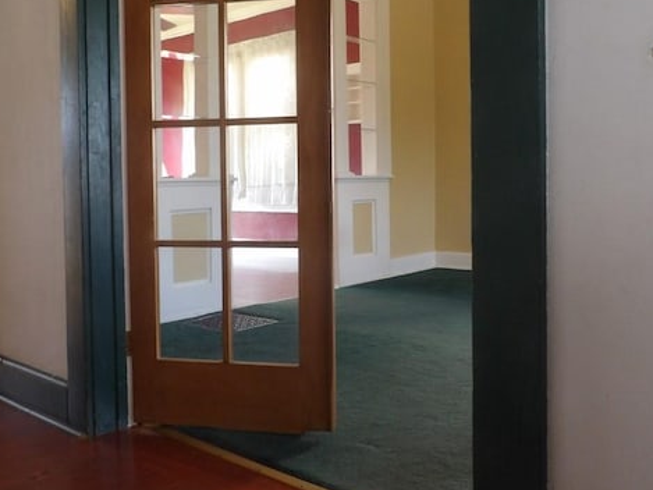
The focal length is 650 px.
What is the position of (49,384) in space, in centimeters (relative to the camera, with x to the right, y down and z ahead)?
(-90, 45, 214)

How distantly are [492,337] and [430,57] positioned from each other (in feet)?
15.3

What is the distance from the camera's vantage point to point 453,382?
8.00 feet

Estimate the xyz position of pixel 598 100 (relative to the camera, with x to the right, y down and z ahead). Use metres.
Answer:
(0.45, -0.24, 1.05)

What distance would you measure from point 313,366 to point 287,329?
0.13 m

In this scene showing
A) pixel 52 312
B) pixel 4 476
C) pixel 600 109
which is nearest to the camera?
pixel 600 109

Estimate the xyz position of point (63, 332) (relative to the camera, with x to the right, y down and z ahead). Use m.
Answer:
(-0.84, 0.27, 2.09)

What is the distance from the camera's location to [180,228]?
2.07 m

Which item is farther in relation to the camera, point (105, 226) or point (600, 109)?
point (105, 226)

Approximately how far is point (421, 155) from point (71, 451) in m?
4.08

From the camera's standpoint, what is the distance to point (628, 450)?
3.48ft

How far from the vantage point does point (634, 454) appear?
1.06m

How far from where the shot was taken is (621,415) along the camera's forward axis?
1.07 meters

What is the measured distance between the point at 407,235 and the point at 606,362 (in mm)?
4305

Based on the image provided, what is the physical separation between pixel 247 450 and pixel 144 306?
54 cm

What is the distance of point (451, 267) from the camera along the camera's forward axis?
557cm

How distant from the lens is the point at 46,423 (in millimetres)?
2116

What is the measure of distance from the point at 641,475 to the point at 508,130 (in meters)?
0.60

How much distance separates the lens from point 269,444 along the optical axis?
1.91m

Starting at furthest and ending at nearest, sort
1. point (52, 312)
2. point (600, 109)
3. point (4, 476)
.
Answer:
point (52, 312), point (4, 476), point (600, 109)

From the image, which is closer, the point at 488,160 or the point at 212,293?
the point at 488,160

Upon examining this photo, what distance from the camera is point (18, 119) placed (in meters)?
2.23

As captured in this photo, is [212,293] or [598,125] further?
[212,293]
